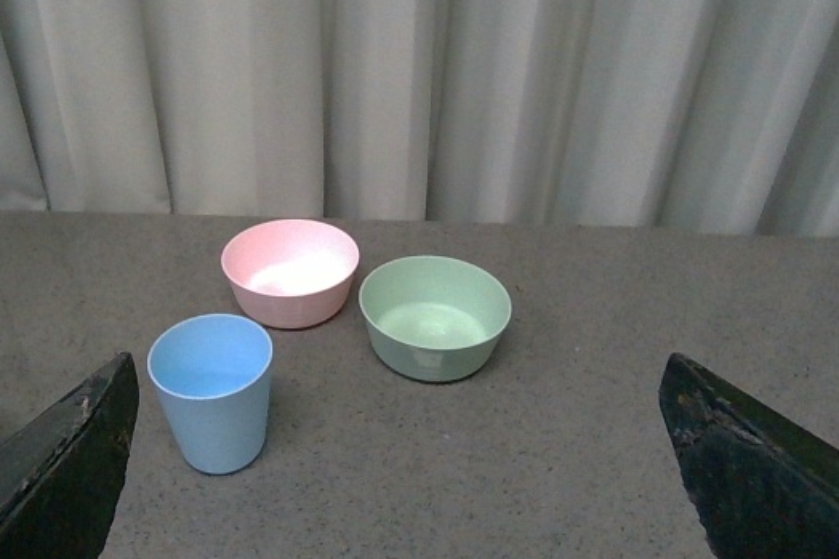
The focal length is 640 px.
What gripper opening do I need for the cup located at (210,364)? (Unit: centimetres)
About 6.7 cm, judging by the image.
